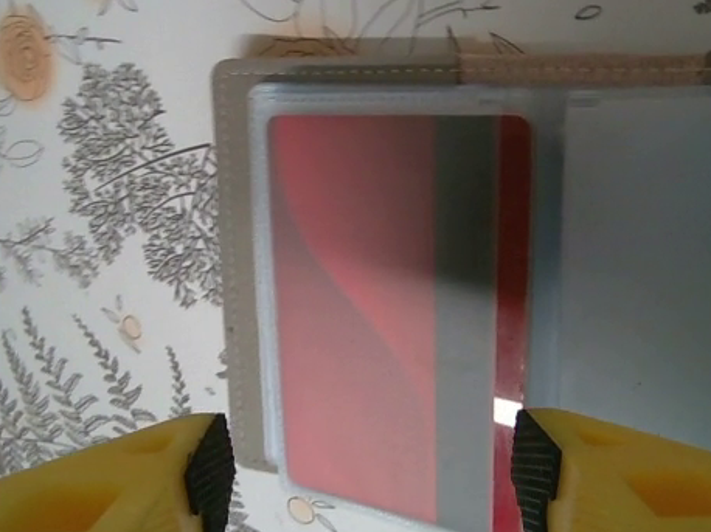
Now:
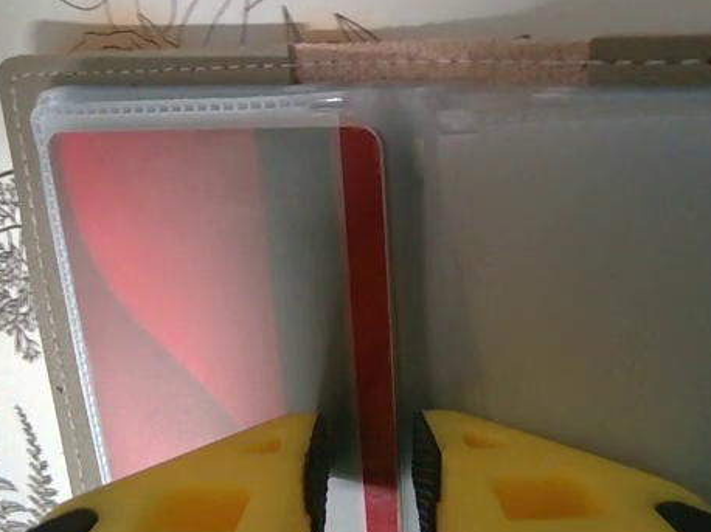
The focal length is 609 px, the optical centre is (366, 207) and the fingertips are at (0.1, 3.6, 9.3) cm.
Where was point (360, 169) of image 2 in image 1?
[516, 147]
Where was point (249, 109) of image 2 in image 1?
[427, 101]
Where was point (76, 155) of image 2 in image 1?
[287, 134]
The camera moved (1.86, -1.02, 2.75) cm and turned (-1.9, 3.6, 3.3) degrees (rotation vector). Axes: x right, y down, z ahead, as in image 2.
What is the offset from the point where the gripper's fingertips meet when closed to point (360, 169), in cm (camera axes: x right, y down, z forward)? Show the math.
Match in image 1: (516, 147)
Lens distortion: small
Without the rotation = (516, 147) rotated by (1.9, -3.6, -3.3) degrees = (472, 120)
Shift in x = 472 - 360 = 112 px
Pixels from centre = 472 - 366 = 106 px
Depth = (focal length * move right - pixels from centre * move ahead) / shift = (609 * 1.86 - 106 * 2.75) / 112 = (1132.74 - 291.5) / 112 = 841.24 / 112 = 7.5 cm
Right of the camera = (x - centre x) * depth / focal length = (360 - 366) * 7.5 / 609 = -0.1 cm
Down from the camera = (y - centre y) * depth / focal length = (169 - 207) * 7.5 / 609 = -0.5 cm
Offset = (right, down, depth) - fingertips = (-0.1, -0.5, 7.5) - (0.1, 3.6, 9.3) = (-0.2, -4.1, -1.8) cm
Is that point where the fingertips would close? no
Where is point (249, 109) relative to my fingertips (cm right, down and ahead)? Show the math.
Match in image 1: (427, 101)
Lens distortion: small
Without the rotation = (427, 101) rotated by (1.9, -3.6, -3.3) degrees = (382, 78)
Shift in x = 382 - 249 = 133 px
Pixels from centre = 382 - 366 = 16 px
Depth = (focal length * move right - pixels from centre * move ahead) / shift = (609 * 1.86 - 16 * 2.75) / 133 = (1132.74 - 44) / 133 = 1088.74 / 133 = 8.2 cm
Right of the camera = (x - centre x) * depth / focal length = (249 - 366) * 8.2 / 609 = -1.6 cm
Down from the camera = (y - centre y) * depth / focal length = (109 - 207) * 8.2 / 609 = -1.3 cm
Offset = (right, down, depth) - fingertips = (-1.6, -1.3, 8.2) - (0.1, 3.6, 9.3) = (-1.7, -4.9, -1.1) cm
Is that point where the fingertips would close? no
